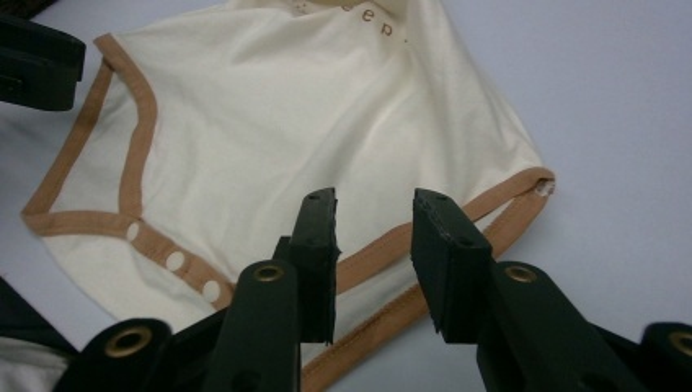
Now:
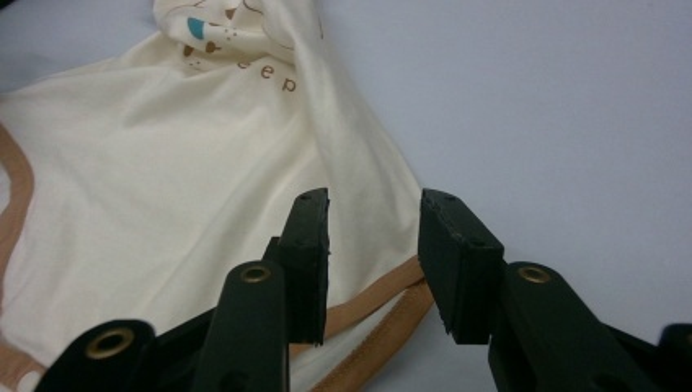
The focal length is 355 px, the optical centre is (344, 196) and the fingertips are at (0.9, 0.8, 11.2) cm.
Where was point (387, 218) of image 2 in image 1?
[494, 138]
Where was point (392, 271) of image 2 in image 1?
[496, 187]
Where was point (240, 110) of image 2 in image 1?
[341, 50]
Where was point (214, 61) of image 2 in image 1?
[319, 4]
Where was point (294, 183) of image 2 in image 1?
[396, 113]
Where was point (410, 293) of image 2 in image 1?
[517, 201]
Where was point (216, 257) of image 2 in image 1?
[327, 171]
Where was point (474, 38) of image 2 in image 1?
out of view
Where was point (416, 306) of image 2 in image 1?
[525, 211]
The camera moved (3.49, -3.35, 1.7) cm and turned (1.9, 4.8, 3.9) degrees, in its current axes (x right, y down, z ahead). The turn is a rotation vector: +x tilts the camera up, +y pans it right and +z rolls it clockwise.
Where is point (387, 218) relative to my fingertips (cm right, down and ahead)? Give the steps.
Same point in image 1: (494, 138)
Lens distortion: small
Without the rotation = (494, 138) rotated by (-1.9, -4.8, -3.9) degrees = (456, 143)
Disparity in y = 143 - 218 = -75 px
Pixels from centre = 143 - 196 = -53 px
Depth = (focal length × move down - pixels from centre × move ahead) / disparity = (355 × (-3.35) - (-53) × 1.7) / (-75) = (-1189.25 - (-90.1)) / (-75) = -1099.15 / (-75) = 14.7 cm
Right of the camera = (x - centre x) × depth / focal length = (387 - 344) × 14.7 / 355 = 1.8 cm
Down from the camera = (y - centre y) × depth / focal length = (218 - 196) × 14.7 / 355 = 0.9 cm
Offset = (right, down, depth) - fingertips = (1.8, 0.9, 14.7) - (0.9, 0.8, 11.2) = (0.9, 0.1, 3.5) cm
If I closed now, would that point be between the fingertips? no
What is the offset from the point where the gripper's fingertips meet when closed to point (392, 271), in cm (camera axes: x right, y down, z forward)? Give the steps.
Same point in image 1: (496, 187)
Lens distortion: small
Without the rotation = (496, 187) rotated by (-1.9, -4.8, -3.9) degrees = (461, 190)
Disparity in y = 190 - 271 = -81 px
Pixels from centre = 190 - 196 = -6 px
Depth = (focal length × move down - pixels from centre × move ahead) / disparity = (355 × (-3.35) - (-6) × 1.7) / (-81) = (-1189.25 - (-10.2)) / (-81) = -1179.05 / (-81) = 14.6 cm
Right of the camera = (x - centre x) × depth / focal length = (392 - 344) × 14.6 / 355 = 2.0 cm
Down from the camera = (y - centre y) × depth / focal length = (271 - 196) × 14.6 / 355 = 3.1 cm
Offset = (right, down, depth) - fingertips = (2.0, 3.1, 14.6) - (0.9, 0.8, 11.2) = (1.1, 2.3, 3.4) cm
If I closed now, would that point be between the fingertips? no
